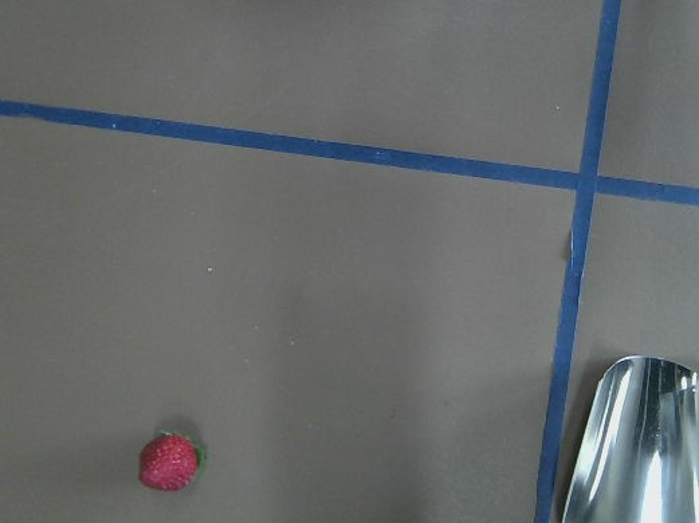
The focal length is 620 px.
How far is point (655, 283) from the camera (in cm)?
35.3
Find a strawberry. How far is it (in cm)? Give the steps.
Location: (172, 459)
Opposite edges: (144, 446), (191, 478)
Apparent size = √((191 − 144)² + (478 − 446)²) = 57 px
True size ≈ 3.2 cm
Depth = focal length × true size / apparent size = 620 × 3.2 / 57 = 34.8 cm
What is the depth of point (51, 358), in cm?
38.0
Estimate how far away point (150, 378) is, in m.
0.375
